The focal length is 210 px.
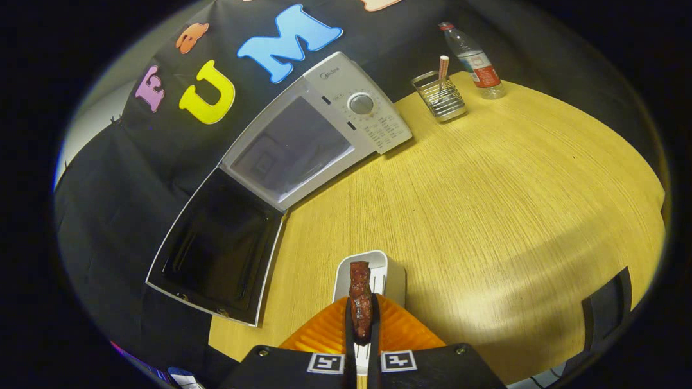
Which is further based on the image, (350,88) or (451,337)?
(350,88)

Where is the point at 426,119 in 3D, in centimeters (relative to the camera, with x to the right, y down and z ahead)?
(17.4, -19.8, 41.7)

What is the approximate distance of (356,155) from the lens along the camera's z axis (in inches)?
17.23

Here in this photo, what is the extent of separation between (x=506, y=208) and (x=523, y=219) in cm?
2.7

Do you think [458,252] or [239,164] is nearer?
[458,252]

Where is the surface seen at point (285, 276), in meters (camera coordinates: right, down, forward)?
(-0.120, 0.178, 0.363)

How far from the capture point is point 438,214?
0.785 feet

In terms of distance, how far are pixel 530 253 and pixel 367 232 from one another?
0.220 meters

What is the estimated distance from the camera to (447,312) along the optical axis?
15.1cm

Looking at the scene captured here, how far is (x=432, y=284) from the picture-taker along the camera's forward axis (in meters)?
0.183

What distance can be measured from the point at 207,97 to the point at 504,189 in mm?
1063

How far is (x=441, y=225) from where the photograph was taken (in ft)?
0.743

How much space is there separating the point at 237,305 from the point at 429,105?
57.5cm

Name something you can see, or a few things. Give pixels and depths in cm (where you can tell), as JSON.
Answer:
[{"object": "wooden table", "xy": [510, 187], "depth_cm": 19.1}, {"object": "wire rack", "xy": [440, 97]}, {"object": "bottle", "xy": [475, 62]}, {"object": "white tray", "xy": [388, 277], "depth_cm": 17.8}, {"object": "microwave", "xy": [318, 129], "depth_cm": 42.5}]

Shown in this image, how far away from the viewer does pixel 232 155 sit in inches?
17.32

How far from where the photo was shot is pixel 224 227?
39.1 cm

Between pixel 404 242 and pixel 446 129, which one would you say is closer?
pixel 404 242

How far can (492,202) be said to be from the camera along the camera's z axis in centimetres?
19.8
